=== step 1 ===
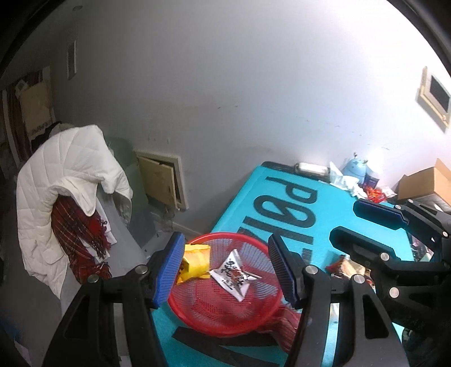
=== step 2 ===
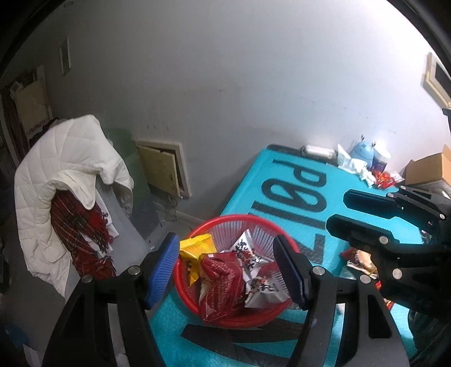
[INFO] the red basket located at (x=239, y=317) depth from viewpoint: 16.6 centimetres
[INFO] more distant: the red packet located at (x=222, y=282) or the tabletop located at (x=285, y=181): the tabletop
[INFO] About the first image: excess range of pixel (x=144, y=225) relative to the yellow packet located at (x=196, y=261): 88.0 centimetres
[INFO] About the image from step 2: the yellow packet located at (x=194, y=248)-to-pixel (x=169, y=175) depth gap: 73.8 centimetres
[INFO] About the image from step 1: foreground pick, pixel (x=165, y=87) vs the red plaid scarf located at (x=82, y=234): the red plaid scarf located at (x=82, y=234)
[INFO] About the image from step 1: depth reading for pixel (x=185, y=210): 109.7 centimetres
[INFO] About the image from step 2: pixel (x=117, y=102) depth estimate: 82.2 centimetres
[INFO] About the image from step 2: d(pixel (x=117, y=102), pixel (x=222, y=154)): 75.4 centimetres
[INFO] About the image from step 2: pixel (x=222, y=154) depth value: 76.9 centimetres
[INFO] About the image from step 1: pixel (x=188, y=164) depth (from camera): 86.6 centimetres
